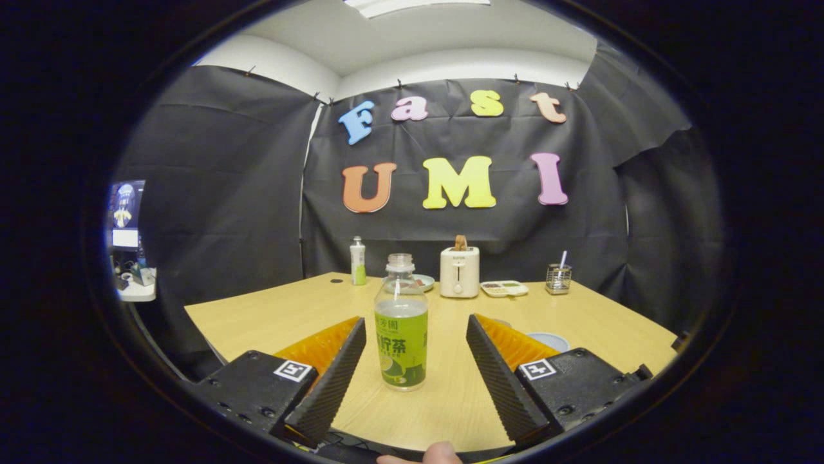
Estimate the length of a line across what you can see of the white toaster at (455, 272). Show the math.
Physical size ≈ 12.2 cm
Opposite edges: (440, 272), (479, 272)
Apparent size = 479 - 440 = 39 px
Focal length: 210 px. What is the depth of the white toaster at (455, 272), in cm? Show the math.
Distance = focal length * physical size / apparent size = 210 * 12.2 / 39 = 65.7 cm
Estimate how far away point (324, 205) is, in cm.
108.3
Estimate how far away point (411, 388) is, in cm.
19.1
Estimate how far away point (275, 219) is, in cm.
95.2
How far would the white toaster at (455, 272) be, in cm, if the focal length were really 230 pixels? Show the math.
Distance = focal length * physical size / apparent size = 230 * 12.2 / 39 = 71.9 cm
